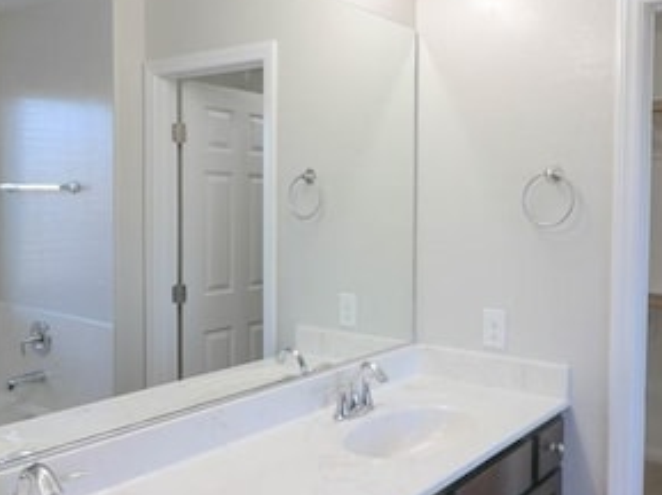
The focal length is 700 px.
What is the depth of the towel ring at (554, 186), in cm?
210.0
